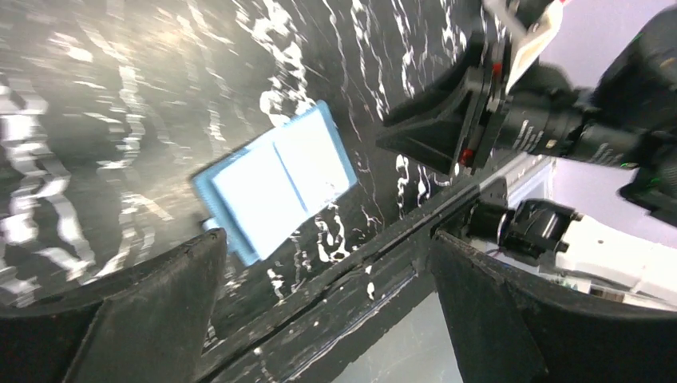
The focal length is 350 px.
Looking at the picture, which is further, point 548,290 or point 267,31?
point 267,31

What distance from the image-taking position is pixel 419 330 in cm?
55.6

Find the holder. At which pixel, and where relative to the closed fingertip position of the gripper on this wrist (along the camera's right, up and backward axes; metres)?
(276, 179), offset (-0.053, 0.033, -0.198)

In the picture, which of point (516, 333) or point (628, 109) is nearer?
point (516, 333)

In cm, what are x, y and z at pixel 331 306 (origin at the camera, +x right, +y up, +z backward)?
(-0.1, -14.2, -44.0)

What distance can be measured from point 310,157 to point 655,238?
0.689 m

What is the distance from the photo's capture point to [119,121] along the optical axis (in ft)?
0.880

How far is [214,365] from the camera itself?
35.8cm

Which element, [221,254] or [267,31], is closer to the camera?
[221,254]

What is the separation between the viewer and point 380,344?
50.3cm

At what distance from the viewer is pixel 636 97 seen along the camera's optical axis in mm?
212

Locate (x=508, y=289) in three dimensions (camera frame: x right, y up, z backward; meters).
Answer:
(0.044, -0.023, -0.085)

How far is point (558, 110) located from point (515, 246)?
0.274 metres

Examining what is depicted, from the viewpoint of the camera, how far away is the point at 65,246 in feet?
0.863

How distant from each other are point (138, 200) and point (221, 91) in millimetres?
118

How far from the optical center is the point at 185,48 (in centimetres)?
28.6

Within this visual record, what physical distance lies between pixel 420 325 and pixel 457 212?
0.628 ft

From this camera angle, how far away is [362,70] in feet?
1.300
